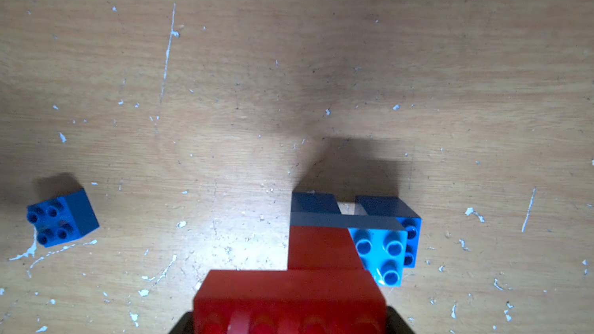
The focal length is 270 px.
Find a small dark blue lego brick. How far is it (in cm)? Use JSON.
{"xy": [63, 218], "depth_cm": 19.2}
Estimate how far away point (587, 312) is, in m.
0.205
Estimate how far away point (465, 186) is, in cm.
19.0
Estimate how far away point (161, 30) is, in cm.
17.9
